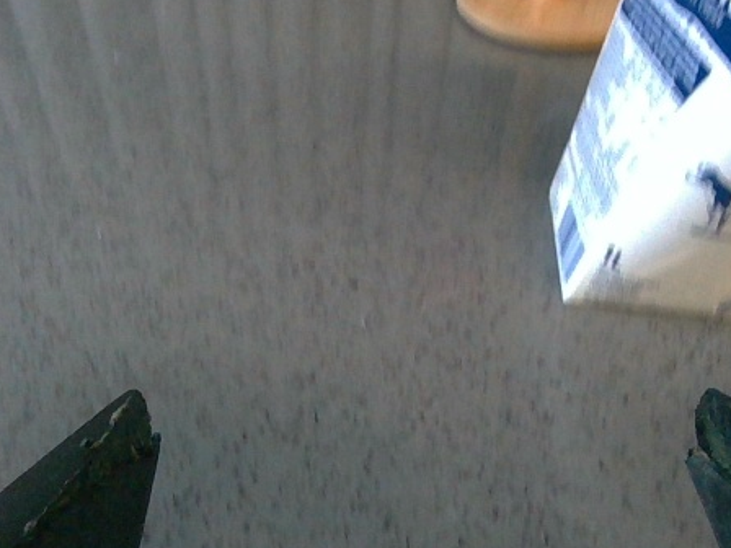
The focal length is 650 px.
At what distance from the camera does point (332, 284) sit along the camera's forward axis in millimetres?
265

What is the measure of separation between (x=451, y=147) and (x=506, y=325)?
0.123m

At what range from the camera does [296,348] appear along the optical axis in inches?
9.47

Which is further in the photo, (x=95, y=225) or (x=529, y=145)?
(x=529, y=145)

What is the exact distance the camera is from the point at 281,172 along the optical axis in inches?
12.59

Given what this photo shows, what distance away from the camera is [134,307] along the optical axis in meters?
0.252

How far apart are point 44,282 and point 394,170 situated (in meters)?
0.167

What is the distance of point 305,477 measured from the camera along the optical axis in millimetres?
203

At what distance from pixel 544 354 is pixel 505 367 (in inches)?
0.67

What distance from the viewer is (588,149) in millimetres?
250

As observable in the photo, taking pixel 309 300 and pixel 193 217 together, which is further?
pixel 193 217

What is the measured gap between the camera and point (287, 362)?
23.6 centimetres

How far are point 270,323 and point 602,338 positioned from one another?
0.127 m

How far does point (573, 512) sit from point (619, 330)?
83 mm

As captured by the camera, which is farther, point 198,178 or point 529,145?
point 529,145

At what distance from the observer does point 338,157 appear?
330mm

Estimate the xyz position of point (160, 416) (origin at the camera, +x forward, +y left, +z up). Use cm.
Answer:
(21.8, 6.9, -4.8)

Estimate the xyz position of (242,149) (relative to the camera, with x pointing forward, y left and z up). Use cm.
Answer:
(33.3, 6.3, 6.4)

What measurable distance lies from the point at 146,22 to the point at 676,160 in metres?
0.369

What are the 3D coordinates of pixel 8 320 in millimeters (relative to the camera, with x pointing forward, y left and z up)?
(245, 136, -18)

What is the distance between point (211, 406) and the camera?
221 millimetres

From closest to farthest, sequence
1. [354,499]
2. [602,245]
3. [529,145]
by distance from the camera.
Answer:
[354,499] → [602,245] → [529,145]

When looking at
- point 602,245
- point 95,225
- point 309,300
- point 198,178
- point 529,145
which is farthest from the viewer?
point 529,145
